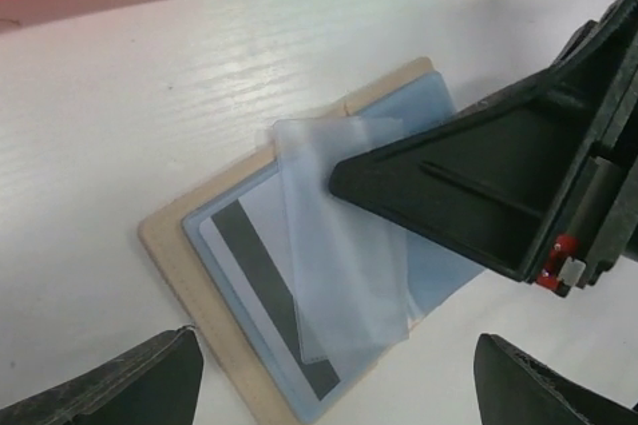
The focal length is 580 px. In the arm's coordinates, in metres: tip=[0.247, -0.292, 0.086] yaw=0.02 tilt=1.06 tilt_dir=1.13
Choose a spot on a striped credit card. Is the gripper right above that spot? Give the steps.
Striped credit card: at (261, 274)
Going straight down, the gripper lands at: (210, 327)
Error right in the image: about 0.019 m
Error up in the image: about 0.020 m
Image right, in the arm's axes = (cos(yaw), sin(yaw)) = (cos(0.02), sin(0.02)) = (1.000, 0.020)
Image up, in the arm's axes = (-sin(yaw), cos(yaw)) = (-0.020, 1.000)
Move = error right * image right + error up * image up = 0.019 * (1.000, 0.020) + 0.020 * (-0.020, 1.000) = (0.019, 0.020) m
Target = tip + move = (0.247, -0.292) + (0.019, 0.020) = (0.266, -0.272) m
Length of the move = sqrt(0.019^2 + 0.020^2) = 0.028 m
Lined up (within 0.02 m)? 0.028 >= 0.02, so no
